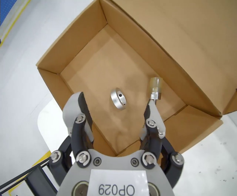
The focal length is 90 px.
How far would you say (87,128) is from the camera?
0.276 feet

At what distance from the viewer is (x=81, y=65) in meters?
0.25

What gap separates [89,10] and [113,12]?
5.5 centimetres

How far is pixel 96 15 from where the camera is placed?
0.648 feet

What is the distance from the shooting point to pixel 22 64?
4.139 ft

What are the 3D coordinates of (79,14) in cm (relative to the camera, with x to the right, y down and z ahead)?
(-7.7, -18.8, 18.2)

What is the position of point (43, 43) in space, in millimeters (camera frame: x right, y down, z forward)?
(-992, -791, 1160)

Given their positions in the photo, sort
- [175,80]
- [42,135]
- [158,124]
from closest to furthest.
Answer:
[158,124]
[175,80]
[42,135]

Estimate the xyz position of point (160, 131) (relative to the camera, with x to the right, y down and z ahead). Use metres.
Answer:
(0.043, 0.029, 0.082)

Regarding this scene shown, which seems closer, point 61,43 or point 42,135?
point 61,43

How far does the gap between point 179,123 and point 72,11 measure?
1.62m

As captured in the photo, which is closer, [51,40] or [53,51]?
[53,51]

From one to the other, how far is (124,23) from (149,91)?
150 millimetres

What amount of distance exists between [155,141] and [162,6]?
0.761 feet

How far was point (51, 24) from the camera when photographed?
1.13m

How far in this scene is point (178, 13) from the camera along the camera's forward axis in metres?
0.14

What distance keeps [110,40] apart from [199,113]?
25.3 centimetres

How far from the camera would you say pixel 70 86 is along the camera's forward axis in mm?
252

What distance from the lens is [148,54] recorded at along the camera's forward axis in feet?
0.58

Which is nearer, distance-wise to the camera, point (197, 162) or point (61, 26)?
point (197, 162)

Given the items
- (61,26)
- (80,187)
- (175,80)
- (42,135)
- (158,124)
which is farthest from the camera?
(61,26)

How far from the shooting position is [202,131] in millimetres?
124

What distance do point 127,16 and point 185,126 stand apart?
222 millimetres
